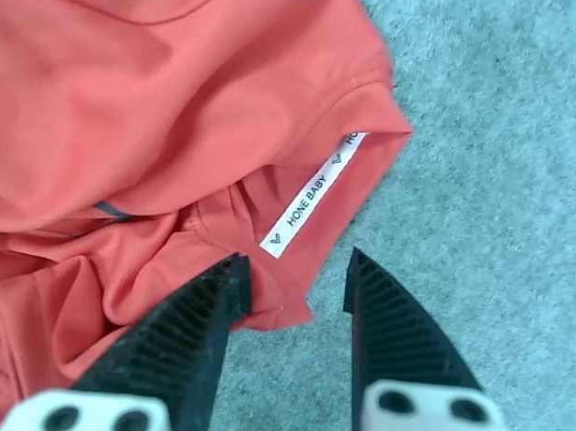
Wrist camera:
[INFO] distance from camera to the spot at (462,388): 81 mm.
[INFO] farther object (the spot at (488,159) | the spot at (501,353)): The spot at (501,353).
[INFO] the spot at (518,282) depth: 241 mm.
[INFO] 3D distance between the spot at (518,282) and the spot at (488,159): 75 mm.
